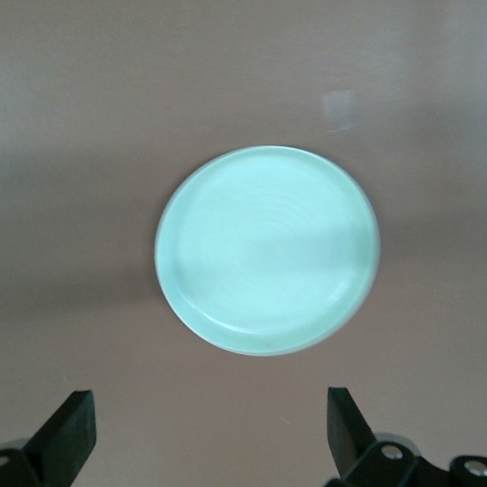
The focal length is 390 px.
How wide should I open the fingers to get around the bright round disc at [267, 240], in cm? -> 19.6cm
